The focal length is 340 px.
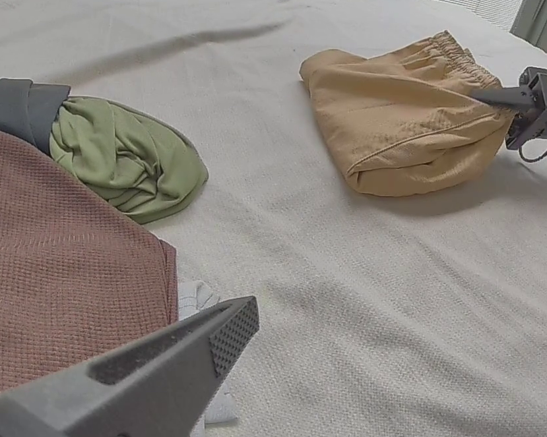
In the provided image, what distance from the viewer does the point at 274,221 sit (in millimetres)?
278

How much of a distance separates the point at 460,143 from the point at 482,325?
0.566 feet

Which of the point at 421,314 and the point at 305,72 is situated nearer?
the point at 421,314

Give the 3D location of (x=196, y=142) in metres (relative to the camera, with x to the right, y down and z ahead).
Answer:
(-0.075, -0.069, 0.334)

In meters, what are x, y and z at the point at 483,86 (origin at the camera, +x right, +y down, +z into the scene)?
(0.222, -0.140, 0.302)

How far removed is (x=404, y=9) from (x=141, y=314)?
111.6 centimetres

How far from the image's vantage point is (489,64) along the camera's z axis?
62.7 cm

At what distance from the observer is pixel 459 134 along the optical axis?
11.37 inches

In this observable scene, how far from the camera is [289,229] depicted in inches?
10.80

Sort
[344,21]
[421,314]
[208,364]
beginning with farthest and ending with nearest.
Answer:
1. [344,21]
2. [421,314]
3. [208,364]

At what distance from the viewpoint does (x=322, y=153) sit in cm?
33.5

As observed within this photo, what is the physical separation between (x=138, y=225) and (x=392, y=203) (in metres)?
0.205

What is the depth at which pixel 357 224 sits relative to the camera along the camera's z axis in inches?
11.02

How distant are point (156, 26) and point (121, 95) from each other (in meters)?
0.221

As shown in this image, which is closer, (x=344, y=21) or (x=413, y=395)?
(x=413, y=395)

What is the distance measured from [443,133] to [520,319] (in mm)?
183

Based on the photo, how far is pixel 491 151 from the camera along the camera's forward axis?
0.293m

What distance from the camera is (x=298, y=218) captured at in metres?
0.281

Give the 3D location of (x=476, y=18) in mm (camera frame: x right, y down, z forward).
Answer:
(812, -836, 1083)

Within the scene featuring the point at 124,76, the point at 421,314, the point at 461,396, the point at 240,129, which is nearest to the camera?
the point at 461,396

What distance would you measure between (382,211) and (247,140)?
14.9cm

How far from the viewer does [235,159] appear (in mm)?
322

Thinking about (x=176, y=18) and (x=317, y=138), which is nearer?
(x=317, y=138)
